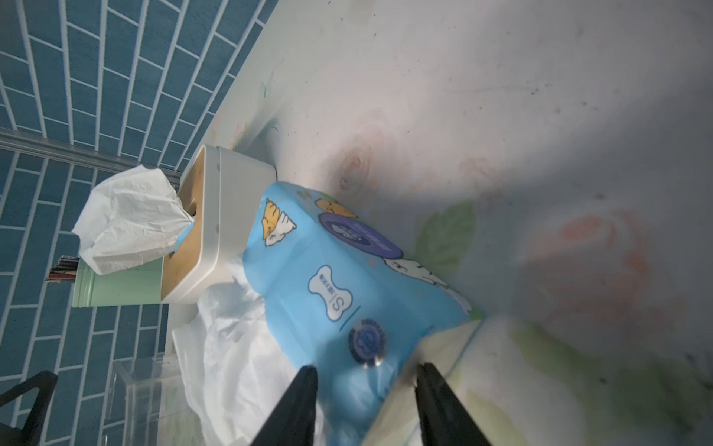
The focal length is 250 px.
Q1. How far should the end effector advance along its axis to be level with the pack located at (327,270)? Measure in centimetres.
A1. Around 1.8 cm to go.

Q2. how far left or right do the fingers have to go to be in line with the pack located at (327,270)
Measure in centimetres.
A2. Approximately 1.3 cm left.

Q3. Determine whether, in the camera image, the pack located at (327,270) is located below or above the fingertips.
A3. The pack located at (327,270) appears above the fingertips in the camera image.

